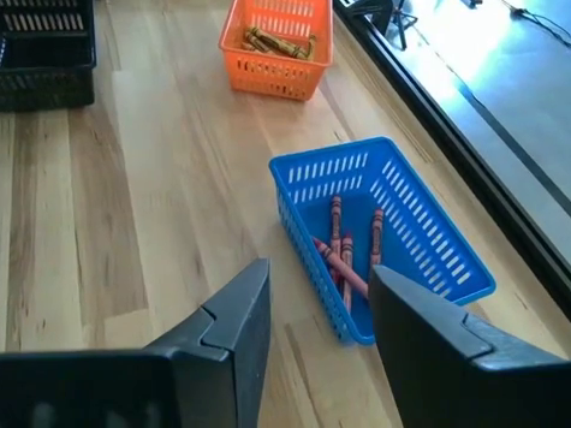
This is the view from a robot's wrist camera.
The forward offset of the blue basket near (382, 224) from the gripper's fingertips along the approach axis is twenty-two centimetres.
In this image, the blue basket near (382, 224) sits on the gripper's right.
